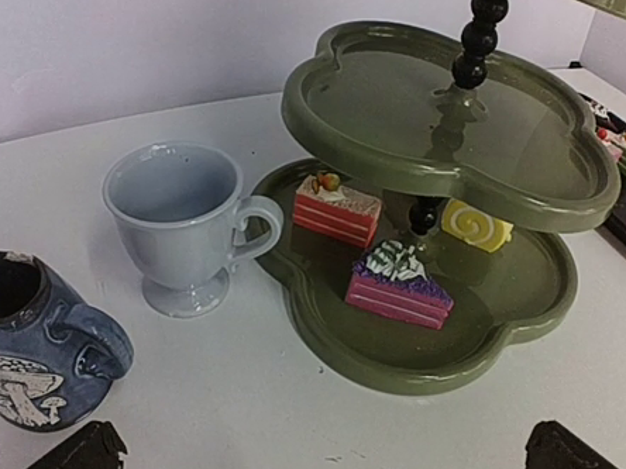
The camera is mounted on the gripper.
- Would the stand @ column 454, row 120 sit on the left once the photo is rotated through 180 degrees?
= yes
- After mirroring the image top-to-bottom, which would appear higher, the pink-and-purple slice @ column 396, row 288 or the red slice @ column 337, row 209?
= the pink-and-purple slice
